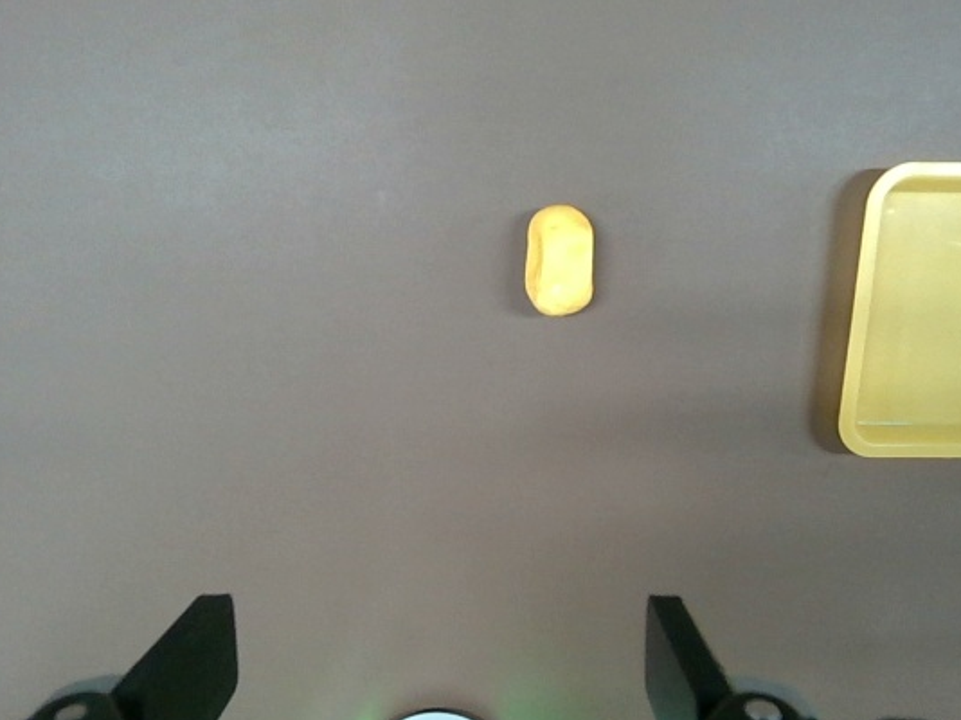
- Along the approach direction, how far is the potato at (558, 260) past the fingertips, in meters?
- 0.417 meters in the pointing direction.
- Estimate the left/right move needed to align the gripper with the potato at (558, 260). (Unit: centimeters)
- Roughly 6.9 centimeters to the right for the potato at (558, 260).
